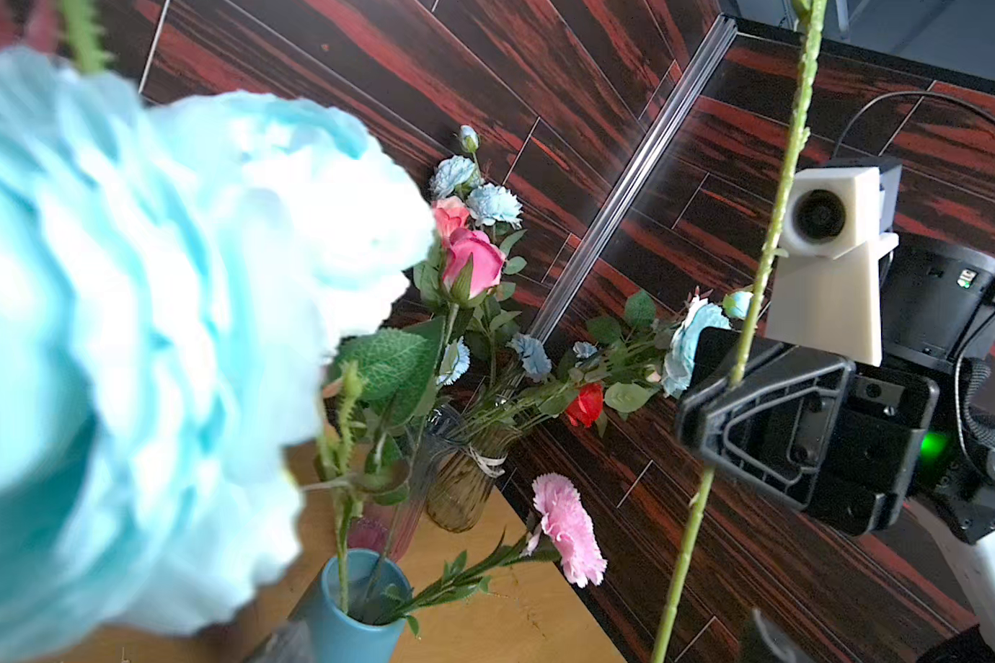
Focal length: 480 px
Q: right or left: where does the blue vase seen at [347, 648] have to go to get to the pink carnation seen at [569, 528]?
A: right
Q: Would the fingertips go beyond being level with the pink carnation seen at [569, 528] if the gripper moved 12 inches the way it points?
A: yep
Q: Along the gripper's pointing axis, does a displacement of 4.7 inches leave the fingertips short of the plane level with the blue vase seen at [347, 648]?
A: yep
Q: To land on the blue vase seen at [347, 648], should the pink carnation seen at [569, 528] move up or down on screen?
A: down
